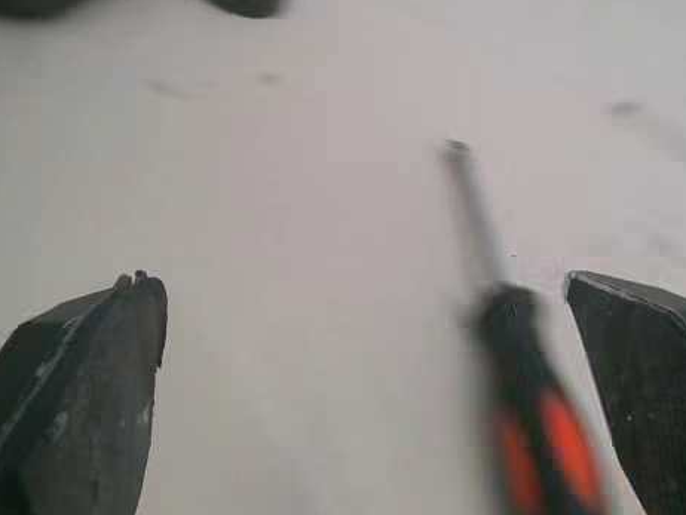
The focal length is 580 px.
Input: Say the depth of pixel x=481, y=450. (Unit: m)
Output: About 0.173 meters.
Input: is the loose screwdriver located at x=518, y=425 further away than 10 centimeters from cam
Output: Yes.
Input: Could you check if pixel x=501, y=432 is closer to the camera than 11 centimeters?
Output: No.
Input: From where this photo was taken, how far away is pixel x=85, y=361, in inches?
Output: About 2.6 inches.
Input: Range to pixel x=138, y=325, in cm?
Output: About 8.8 centimeters.
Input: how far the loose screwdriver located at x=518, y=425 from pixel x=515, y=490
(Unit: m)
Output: About 0.019 meters.
